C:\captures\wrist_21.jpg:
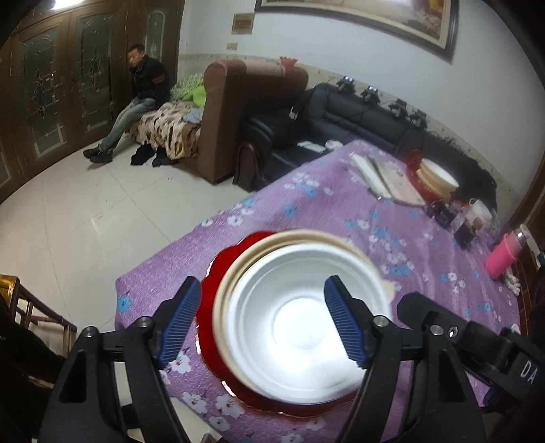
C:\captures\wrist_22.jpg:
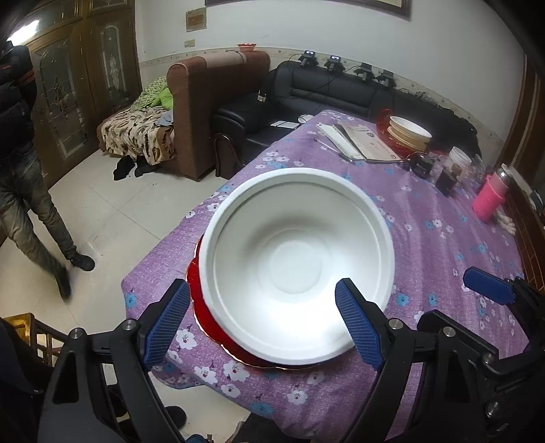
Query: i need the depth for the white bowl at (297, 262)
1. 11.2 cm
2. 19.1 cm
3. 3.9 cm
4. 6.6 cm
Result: 2. 19.1 cm
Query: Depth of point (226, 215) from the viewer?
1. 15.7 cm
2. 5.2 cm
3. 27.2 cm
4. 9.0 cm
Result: 1. 15.7 cm
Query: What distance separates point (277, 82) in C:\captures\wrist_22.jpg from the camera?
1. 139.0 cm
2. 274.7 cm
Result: 1. 139.0 cm
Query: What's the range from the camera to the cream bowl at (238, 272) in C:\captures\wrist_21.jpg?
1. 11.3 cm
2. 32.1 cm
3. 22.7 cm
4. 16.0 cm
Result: 4. 16.0 cm
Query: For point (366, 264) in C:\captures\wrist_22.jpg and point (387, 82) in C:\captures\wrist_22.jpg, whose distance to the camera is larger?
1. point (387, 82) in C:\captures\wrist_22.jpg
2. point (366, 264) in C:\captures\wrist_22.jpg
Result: 1. point (387, 82) in C:\captures\wrist_22.jpg
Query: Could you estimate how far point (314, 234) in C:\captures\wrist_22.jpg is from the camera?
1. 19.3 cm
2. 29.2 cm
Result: 1. 19.3 cm
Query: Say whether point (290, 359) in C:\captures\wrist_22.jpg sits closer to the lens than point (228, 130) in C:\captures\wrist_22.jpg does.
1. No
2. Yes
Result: 2. Yes
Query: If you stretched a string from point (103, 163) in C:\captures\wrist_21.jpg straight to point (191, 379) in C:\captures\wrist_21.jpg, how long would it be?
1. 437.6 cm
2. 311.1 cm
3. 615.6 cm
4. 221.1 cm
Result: 4. 221.1 cm
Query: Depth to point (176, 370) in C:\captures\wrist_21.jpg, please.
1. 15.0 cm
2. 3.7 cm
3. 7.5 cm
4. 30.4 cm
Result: 1. 15.0 cm
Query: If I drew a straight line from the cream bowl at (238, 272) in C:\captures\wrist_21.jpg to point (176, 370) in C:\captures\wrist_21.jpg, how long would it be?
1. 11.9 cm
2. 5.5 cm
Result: 1. 11.9 cm
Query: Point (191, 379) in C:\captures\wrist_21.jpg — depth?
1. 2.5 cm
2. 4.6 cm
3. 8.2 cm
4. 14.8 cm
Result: 4. 14.8 cm
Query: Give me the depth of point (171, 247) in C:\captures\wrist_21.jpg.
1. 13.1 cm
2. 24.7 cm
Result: 2. 24.7 cm
